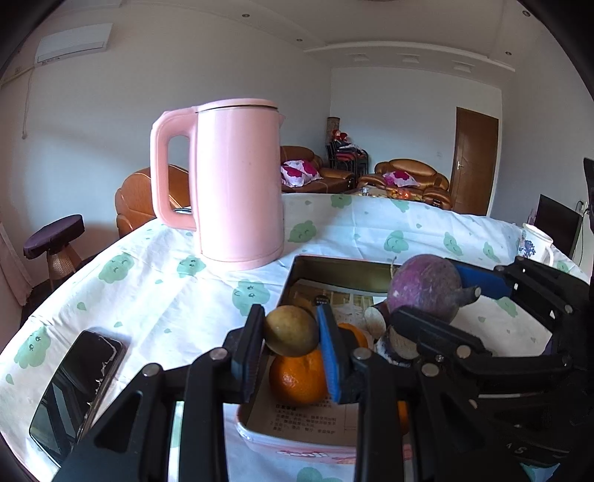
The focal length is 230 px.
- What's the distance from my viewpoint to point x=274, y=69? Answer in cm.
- 260.1cm
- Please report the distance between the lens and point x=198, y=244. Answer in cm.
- 31.3cm
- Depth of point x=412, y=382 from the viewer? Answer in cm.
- 6.2cm
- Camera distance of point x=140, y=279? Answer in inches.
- 10.5in
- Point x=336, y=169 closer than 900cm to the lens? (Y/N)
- Y
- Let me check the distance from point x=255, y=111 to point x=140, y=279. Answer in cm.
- 26.8cm
